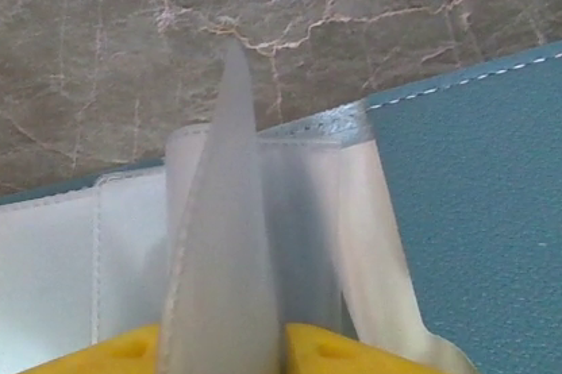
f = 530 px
Along the approach axis only, how far from the fingertips to the card holder at [532, 170]?
1.3 cm

teleop check: sideways distance from claw to the card holder at [532, 170]?
a. left 5.2 cm
b. right 5.2 cm
b.

In the tool frame, what's the up-or-down component of the offset to the card holder at [532, 170] from the tool axis?
a. down 2.9 cm
b. up 2.9 cm
b.

